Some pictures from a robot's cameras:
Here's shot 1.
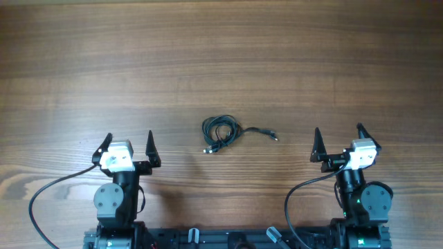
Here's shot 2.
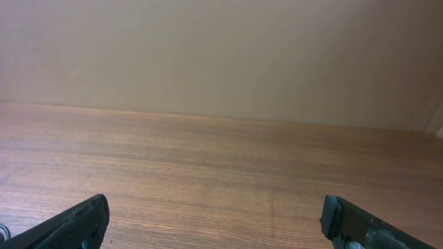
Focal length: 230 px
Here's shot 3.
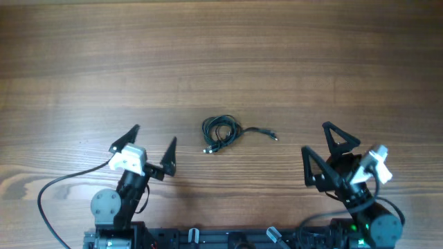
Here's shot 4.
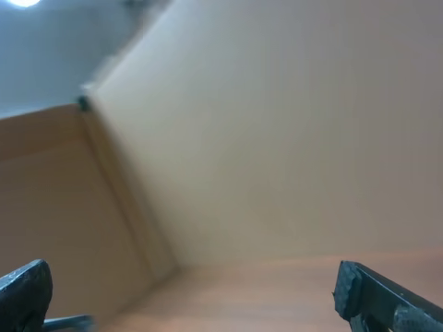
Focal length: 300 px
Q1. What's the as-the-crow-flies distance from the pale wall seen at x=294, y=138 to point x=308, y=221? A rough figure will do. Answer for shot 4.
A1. Around 205 mm

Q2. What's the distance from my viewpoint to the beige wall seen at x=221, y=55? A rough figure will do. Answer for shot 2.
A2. Around 563 mm

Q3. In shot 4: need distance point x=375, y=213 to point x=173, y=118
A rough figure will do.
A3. Around 591 mm

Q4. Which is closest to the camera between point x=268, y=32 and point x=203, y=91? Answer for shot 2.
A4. Point x=268, y=32

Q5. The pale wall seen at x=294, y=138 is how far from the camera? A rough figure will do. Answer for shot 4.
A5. Around 686 mm

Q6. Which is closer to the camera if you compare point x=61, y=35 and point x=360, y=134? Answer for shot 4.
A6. Point x=360, y=134

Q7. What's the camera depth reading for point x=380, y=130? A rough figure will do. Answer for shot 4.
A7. Around 574 mm

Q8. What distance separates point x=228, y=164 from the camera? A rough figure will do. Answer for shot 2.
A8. Around 434 mm

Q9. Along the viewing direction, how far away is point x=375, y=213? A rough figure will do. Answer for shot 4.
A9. Around 632 mm

